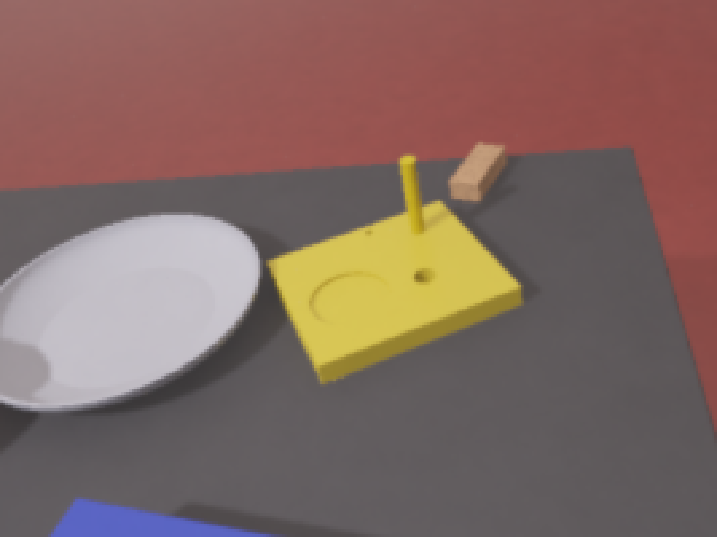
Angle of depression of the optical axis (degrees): 37
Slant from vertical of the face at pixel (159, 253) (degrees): 69
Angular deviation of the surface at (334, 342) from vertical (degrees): 89
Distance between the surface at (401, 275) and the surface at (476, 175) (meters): 0.125
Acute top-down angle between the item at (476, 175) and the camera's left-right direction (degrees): 61
